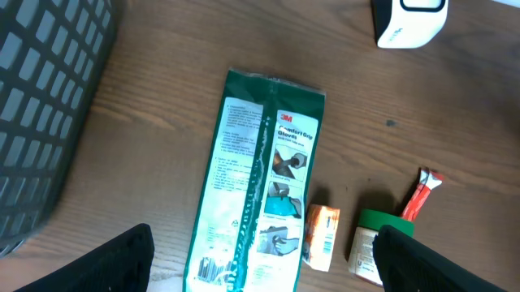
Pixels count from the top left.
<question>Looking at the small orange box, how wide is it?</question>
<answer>1.4 inches</answer>
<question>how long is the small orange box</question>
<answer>2.9 inches</answer>
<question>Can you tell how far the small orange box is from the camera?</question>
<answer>12.7 inches</answer>
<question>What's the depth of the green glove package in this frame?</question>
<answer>12.2 inches</answer>
